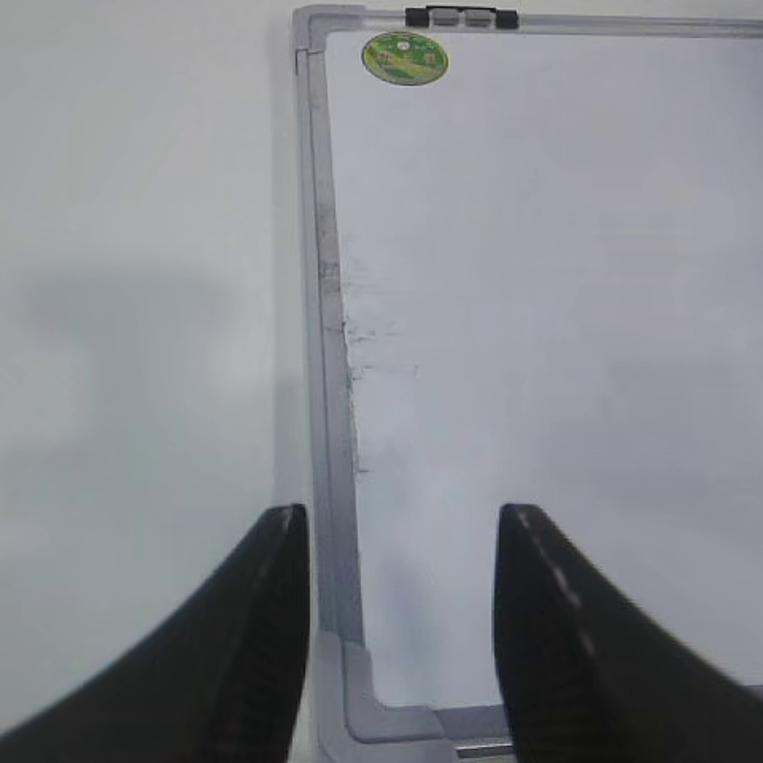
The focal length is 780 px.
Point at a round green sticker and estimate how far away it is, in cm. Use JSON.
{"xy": [396, 56], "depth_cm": 50.2}
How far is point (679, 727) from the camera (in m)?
0.07
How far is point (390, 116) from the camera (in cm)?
47.0
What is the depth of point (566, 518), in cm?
33.1
